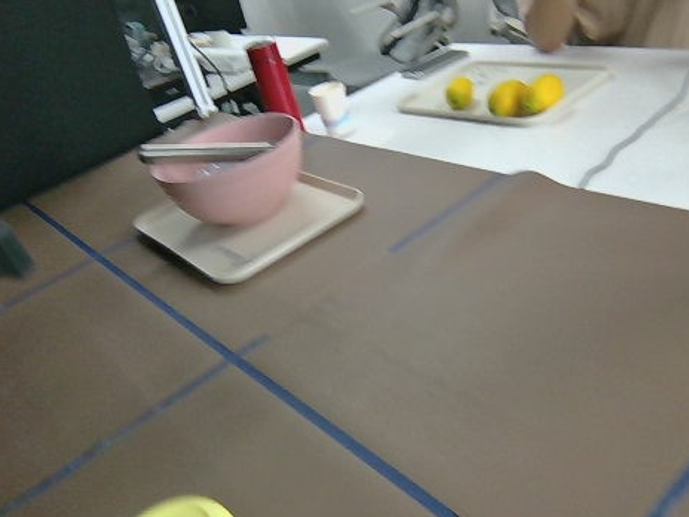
> i need the depth for point (527, 193)
Measure in cm.
77.2 cm
> Estimate how far point (619, 135) lies from point (596, 441) in the physical scene. Measure in cm.
72.7 cm
> how far away is point (462, 293) from the camera in this shot
Measure in cm.
64.8 cm
> point (596, 441) further from lens than point (581, 320)
No
> Say the depth of point (619, 135). Measure in cm.
105.4 cm
> I want to know how far point (143, 236) is from the camera. Measure in cm.
98.7 cm
> what depth is point (324, 491) at
Measure in cm.
49.1 cm
